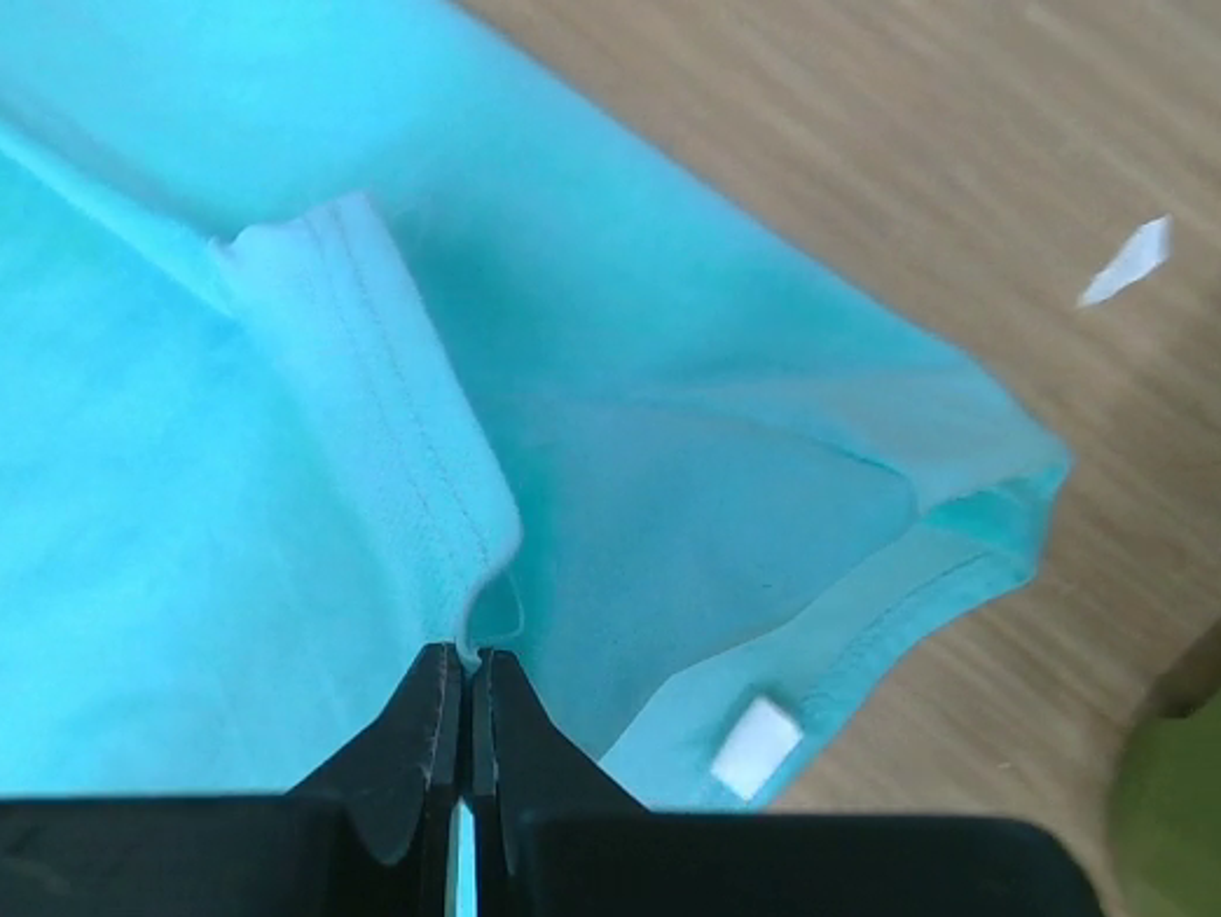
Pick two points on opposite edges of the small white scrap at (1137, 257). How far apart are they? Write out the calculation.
True size ≈ 2.9 cm
Edges: (1090, 305), (1171, 224)
Size in pixels = sqrt((1171 - 1090)^2 + (305 - 224)^2) = 115 px
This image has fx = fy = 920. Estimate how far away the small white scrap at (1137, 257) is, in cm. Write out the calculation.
Distance from the camera = focal length * true size / size in pixels = 920 * 2.9 / 115 = 23.2 cm
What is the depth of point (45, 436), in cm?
27.7
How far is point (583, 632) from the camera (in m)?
0.251
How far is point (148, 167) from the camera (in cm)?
26.3
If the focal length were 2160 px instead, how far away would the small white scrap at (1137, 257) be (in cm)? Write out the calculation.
Distance from the camera = focal length * true size / size in pixels = 2160 * 2.9 / 115 = 54.5 cm
